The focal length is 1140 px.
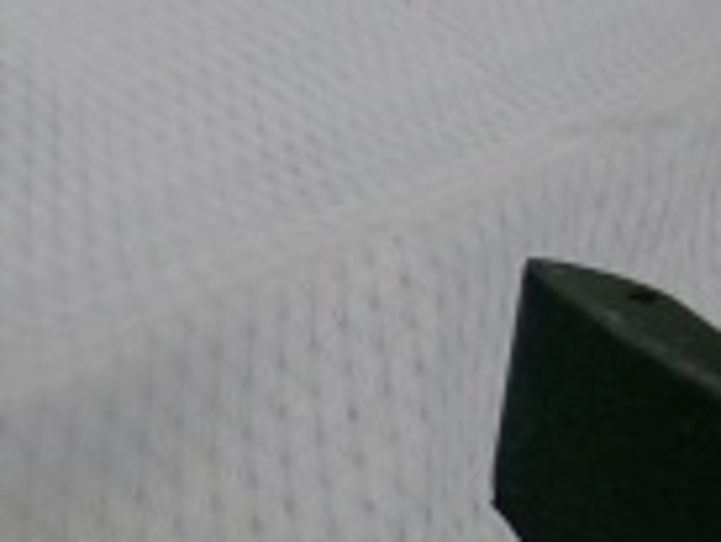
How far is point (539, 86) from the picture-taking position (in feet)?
0.990

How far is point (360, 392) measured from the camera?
218 mm

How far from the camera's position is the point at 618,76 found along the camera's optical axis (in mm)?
318

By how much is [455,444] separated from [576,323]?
117mm

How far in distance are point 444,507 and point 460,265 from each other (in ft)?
0.192

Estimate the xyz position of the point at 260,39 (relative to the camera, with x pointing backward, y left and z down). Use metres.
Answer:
(-0.271, 0.024, -0.054)

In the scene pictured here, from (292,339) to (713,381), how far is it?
0.437ft

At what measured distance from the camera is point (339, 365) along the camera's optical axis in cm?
22.0

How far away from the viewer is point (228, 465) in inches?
7.69

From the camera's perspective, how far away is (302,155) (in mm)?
253

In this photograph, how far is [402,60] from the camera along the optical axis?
0.944 feet

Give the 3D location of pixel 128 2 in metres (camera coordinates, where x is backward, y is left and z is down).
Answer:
(-0.261, 0.053, -0.061)

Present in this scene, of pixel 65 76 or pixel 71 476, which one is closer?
pixel 71 476

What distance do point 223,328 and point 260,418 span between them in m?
0.020

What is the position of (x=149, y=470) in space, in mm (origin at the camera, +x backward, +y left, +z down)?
(-188, 35, 34)

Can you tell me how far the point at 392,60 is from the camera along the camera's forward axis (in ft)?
0.938

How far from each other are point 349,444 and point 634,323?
11.3 cm

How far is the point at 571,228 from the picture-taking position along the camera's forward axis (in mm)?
270

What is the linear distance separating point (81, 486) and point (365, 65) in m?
0.137

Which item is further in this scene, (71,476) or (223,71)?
(223,71)
